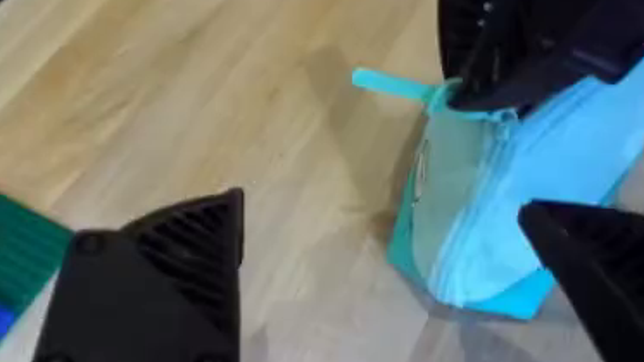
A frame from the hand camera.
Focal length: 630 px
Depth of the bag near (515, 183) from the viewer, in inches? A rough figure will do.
11
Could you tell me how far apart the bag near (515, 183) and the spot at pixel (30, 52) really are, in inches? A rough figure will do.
14
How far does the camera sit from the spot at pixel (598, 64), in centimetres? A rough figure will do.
21
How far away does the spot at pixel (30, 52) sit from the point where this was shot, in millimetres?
454
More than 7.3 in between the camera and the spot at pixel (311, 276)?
yes
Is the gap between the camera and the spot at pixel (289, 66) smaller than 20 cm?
no
